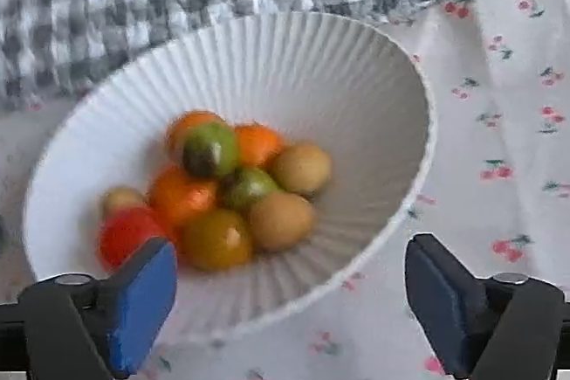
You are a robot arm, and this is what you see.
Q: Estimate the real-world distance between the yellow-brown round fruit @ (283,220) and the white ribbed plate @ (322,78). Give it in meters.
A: Estimated: 0.102 metres.
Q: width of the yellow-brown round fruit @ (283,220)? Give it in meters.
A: Probably around 0.029 metres.
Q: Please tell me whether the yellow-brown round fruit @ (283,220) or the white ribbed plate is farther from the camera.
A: The white ribbed plate is the more distant one.
